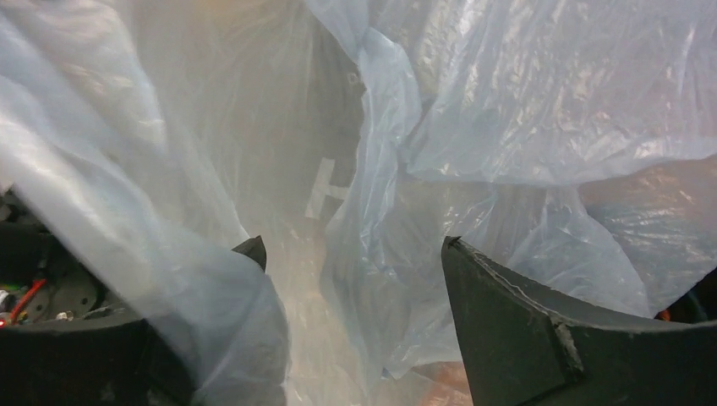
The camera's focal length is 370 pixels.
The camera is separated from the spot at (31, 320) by 13.4 inches.
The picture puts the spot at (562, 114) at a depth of 7.1 inches.
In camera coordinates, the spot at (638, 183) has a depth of 6.9 inches.
